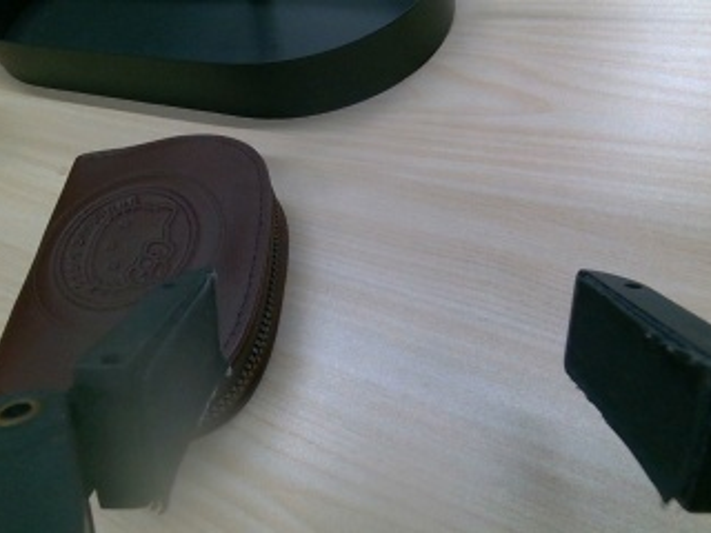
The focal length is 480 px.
Along the camera's viewing axis, the point at (418, 238) is 0.173 meters out.
Of the point at (94, 183) and the point at (612, 420), the camera is closer to the point at (612, 420).
As far as I can tell, the point at (641, 352) is 0.078 meters from the camera.
As the crow flies, the point at (418, 163) to the point at (496, 32) is 0.089 meters.
